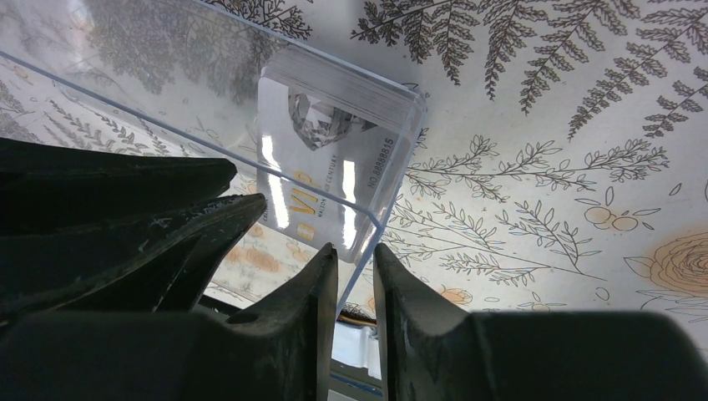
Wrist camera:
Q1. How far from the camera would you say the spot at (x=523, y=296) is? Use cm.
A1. 19.6

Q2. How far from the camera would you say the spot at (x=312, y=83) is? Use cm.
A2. 12.2

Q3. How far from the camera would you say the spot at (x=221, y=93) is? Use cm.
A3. 16.5

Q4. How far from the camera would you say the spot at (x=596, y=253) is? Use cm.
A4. 15.7

